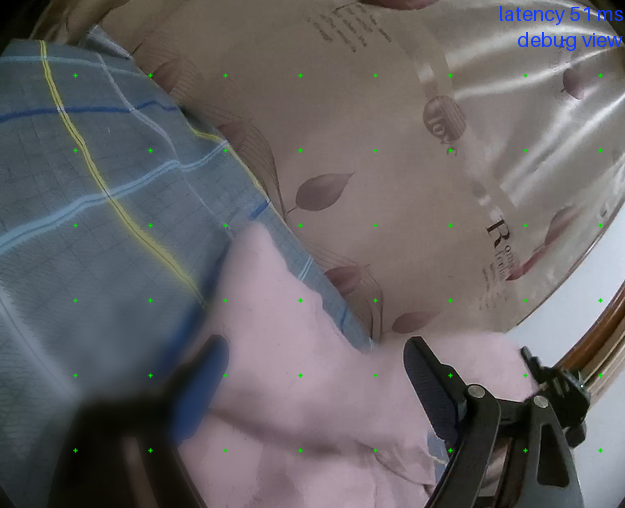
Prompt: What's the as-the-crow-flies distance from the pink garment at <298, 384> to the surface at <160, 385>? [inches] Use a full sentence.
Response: The straight-line distance between the pink garment at <298, 384> and the surface at <160, 385> is 5.5 inches.

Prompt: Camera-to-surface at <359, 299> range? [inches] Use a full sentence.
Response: The range from the camera to the surface at <359, 299> is 17.2 inches.

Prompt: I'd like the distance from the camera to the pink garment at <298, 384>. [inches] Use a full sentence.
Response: The range from the camera to the pink garment at <298, 384> is 7.2 inches.

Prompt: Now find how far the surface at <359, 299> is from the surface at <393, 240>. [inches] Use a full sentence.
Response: The direct distance between the surface at <393, 240> and the surface at <359, 299> works out to 4.7 inches.

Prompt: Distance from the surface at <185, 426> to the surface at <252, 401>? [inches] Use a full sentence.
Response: The vector from the surface at <252, 401> to the surface at <185, 426> has a length of 3.4 inches.

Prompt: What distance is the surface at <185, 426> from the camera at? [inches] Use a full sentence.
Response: Measured from the camera, the surface at <185, 426> is 2.4 inches away.

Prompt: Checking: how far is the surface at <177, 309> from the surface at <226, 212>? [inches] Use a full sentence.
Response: Measured in 3D, the distance from the surface at <177, 309> to the surface at <226, 212> is 6.5 inches.

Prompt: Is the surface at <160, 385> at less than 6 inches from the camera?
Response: yep

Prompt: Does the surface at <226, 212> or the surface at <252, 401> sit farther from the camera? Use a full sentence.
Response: Between the surface at <226, 212> and the surface at <252, 401>, the object deeper in the scene is the surface at <226, 212>.

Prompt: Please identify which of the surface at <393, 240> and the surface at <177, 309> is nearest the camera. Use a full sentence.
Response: When the surface at <393, 240> and the surface at <177, 309> are compared by distance to the camera, the closer is the surface at <177, 309>.

